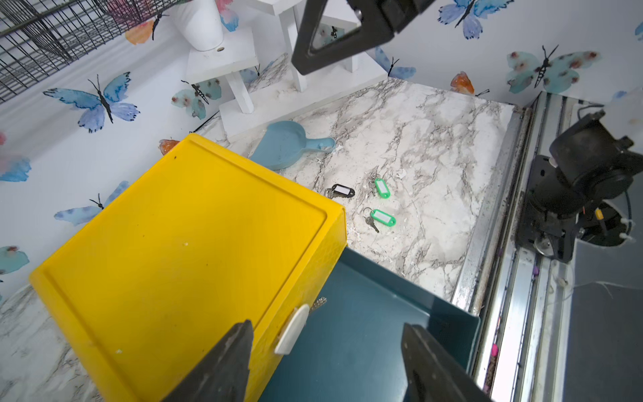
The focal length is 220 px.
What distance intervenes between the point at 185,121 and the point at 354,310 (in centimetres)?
63.4

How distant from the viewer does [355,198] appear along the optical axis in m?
0.45

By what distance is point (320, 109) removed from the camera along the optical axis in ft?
1.98

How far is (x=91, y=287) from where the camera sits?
17.6cm

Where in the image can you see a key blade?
(318, 303)

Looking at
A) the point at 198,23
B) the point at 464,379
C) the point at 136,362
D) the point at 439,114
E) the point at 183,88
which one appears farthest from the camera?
the point at 183,88

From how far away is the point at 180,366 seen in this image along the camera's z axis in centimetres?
14.3

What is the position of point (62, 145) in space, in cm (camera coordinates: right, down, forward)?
(-50.6, -10.7, 43.5)

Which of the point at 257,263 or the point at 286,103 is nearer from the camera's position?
the point at 257,263

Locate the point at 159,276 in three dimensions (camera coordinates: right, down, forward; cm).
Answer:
(-12.8, 5.2, 17.6)

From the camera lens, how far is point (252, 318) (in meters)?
0.15

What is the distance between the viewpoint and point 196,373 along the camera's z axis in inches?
2.58

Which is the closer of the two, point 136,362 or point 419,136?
point 136,362

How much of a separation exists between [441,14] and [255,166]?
2.019 feet

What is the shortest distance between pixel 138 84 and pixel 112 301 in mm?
525

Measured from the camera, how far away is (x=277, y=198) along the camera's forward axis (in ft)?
0.66

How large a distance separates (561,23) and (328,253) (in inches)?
26.03

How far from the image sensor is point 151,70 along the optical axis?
51.1cm
